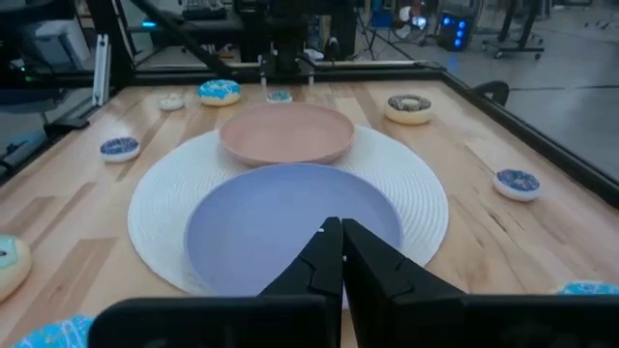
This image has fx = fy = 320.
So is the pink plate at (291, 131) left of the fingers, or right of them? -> left
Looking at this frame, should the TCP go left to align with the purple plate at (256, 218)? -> yes
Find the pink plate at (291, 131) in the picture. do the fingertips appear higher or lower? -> lower
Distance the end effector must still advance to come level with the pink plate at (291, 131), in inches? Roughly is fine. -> roughly 15 inches
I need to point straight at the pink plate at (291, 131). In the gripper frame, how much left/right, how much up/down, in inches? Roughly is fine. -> left 2 inches, down 2 inches
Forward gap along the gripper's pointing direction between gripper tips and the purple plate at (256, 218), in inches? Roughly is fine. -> roughly 7 inches
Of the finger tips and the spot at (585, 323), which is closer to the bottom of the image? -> the spot at (585, 323)
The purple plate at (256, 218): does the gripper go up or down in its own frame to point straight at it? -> down
